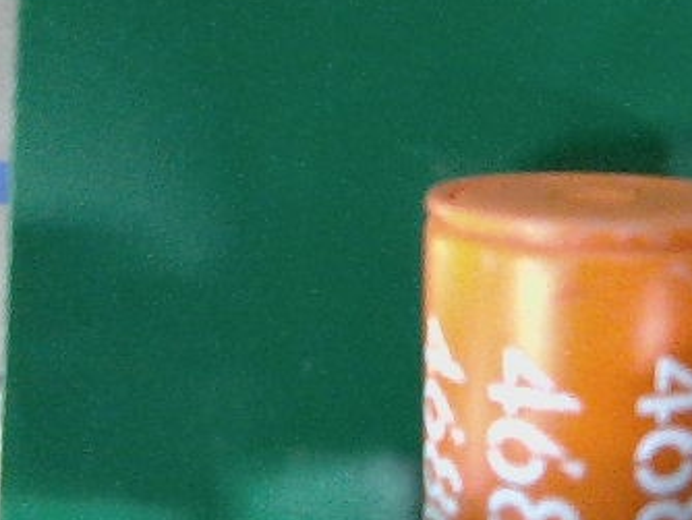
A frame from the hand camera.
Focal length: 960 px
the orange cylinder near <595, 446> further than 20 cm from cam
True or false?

false

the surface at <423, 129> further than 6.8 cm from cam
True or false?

true

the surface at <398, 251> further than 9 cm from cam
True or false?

true

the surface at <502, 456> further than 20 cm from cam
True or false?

false

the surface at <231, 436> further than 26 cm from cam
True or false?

false

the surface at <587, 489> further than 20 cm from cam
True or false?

false

